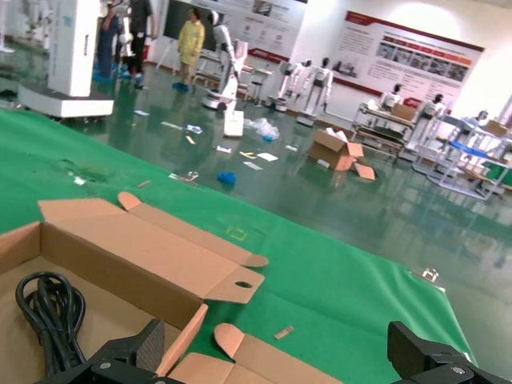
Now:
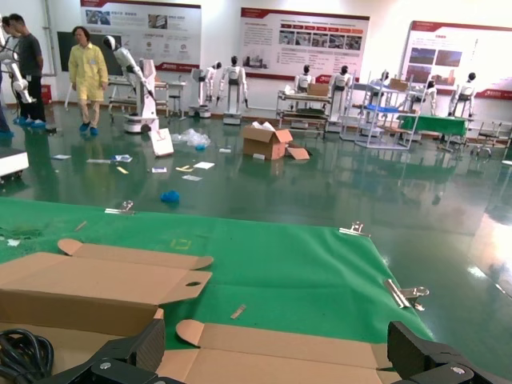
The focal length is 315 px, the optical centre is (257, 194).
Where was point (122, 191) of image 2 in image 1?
[182, 159]
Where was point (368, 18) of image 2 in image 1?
[482, 50]
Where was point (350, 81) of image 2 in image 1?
[440, 111]
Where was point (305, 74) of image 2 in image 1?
[394, 92]
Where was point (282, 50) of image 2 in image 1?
[376, 62]
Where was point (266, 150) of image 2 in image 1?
[333, 159]
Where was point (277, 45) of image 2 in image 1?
[373, 56]
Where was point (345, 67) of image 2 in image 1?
[440, 96]
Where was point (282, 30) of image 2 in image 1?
[383, 43]
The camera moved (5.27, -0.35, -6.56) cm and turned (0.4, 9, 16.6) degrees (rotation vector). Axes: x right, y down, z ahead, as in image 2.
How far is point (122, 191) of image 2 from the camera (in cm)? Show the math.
Match in image 1: (182, 159)
Lens distortion: small
Corrected for the turn = (182, 159) rotated by (-0.4, -9, -16.6) degrees = (121, 191)
Disparity in x = 121 - 122 = -1 px, too small to triangulate
Depth ≈ 288.3 cm
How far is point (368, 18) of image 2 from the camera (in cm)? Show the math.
Match in image 1: (482, 50)
Lens distortion: small
Corrected for the turn = (482, 50) rotated by (-0.4, -9, -16.6) degrees = (370, 18)
Disparity in x = 370 - 368 = 2 px, too small to triangulate
Depth ≈ 650.7 cm
